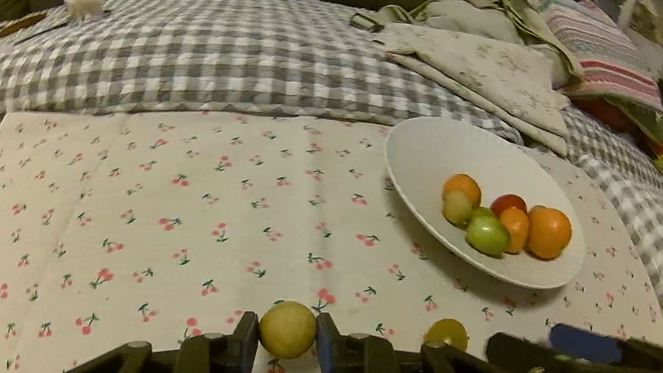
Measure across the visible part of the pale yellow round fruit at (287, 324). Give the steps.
Real size ≈ 2.5 cm
Endpoints: (287, 300), (287, 359)
Size in the image = 359 - 300 = 59 px
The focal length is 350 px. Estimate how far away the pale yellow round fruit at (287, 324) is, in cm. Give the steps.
Distance = focal length * real size / size in the image = 350 * 2.5 / 59 = 14.8 cm
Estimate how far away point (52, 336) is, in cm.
18.3
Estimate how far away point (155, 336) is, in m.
0.20
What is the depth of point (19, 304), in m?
0.19
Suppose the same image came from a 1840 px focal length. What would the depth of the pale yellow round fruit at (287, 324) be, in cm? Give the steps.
Distance = focal length * real size / size in the image = 1840 * 2.5 / 59 = 78.0 cm
